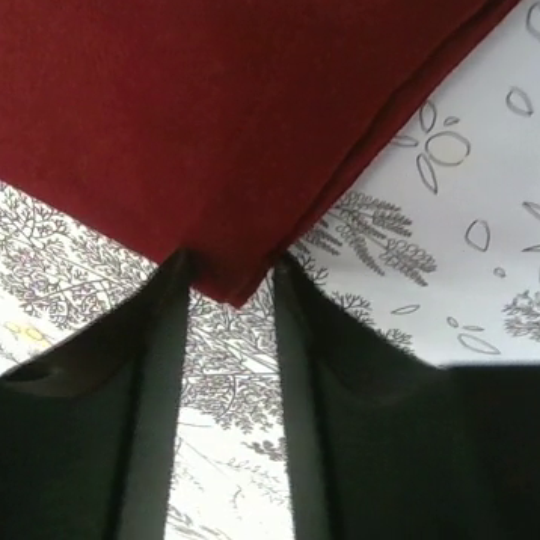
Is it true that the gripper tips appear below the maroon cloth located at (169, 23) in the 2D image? Yes.
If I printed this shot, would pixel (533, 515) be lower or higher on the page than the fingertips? Lower.
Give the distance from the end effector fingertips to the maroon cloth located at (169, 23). 64mm.
